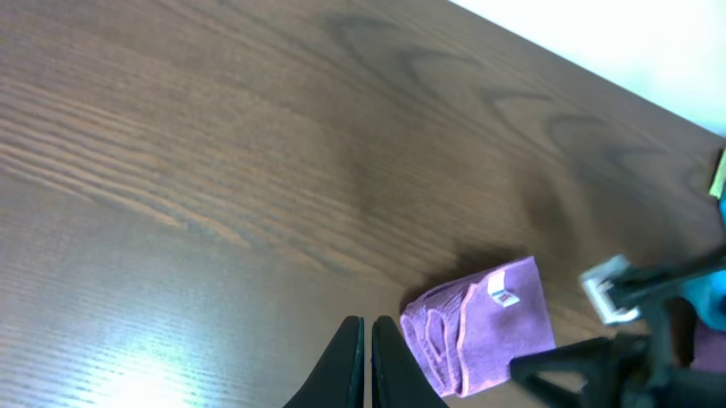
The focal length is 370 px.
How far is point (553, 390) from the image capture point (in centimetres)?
28.4

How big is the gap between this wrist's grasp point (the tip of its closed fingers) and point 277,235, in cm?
27.3

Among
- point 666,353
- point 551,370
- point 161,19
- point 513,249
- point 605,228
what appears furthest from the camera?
point 605,228

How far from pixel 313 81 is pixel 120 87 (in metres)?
0.179

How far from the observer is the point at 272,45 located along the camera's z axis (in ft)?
1.244

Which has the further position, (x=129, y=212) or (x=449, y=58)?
(x=449, y=58)

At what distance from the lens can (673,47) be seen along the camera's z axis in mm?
452

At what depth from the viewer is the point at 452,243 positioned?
407 mm

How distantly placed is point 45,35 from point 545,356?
498mm

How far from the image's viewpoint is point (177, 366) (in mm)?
316

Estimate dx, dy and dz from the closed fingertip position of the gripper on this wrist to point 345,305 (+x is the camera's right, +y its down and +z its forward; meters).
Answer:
(-0.019, 0.066, 0.269)

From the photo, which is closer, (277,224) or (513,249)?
(277,224)

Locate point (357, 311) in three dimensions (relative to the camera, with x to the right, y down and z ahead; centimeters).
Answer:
(-0.8, 10.6, 36.7)

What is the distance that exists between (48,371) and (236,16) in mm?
356

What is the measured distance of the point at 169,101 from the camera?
0.343 m

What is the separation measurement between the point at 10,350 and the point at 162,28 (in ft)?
0.990

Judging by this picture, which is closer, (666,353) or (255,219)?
(666,353)

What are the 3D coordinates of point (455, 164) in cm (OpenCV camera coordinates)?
(10.2, -4.6, 42.1)

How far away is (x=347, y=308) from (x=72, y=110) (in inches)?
12.07

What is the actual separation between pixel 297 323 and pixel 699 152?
626mm

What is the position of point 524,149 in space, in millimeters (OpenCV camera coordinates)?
(195, -69, 452)

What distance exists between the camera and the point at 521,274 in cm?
37.9

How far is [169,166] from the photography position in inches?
13.22

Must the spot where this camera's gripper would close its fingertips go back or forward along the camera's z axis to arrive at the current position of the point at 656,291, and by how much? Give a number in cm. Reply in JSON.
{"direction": "forward", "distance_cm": 14.2}

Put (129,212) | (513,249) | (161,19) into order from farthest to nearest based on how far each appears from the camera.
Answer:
1. (513,249)
2. (161,19)
3. (129,212)

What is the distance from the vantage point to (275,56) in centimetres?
37.8

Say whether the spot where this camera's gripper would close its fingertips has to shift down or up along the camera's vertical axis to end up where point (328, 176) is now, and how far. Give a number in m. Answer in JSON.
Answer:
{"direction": "up", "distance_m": 0.063}
